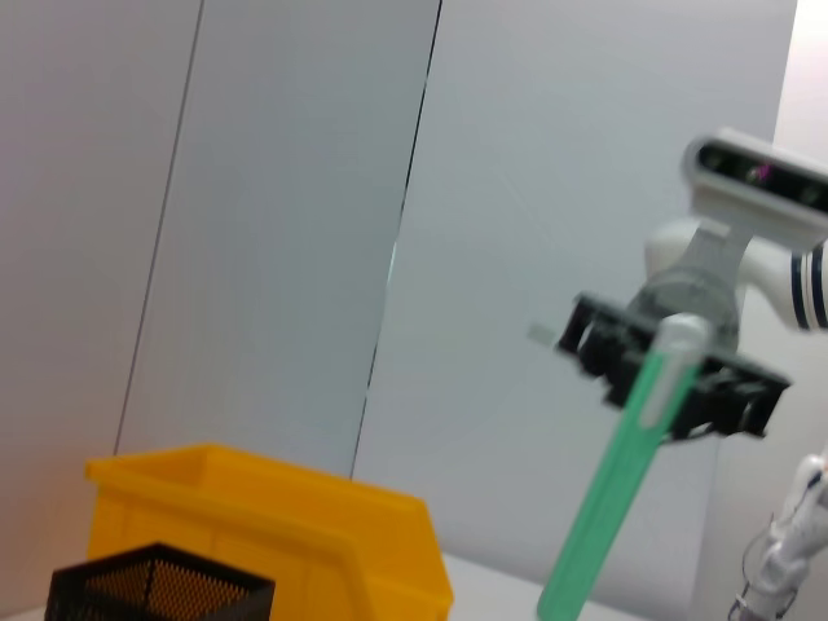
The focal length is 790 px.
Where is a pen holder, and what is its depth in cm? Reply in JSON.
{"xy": [157, 589], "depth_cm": 39.9}
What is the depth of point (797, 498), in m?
1.89
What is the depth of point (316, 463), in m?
0.89
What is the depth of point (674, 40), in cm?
87.6
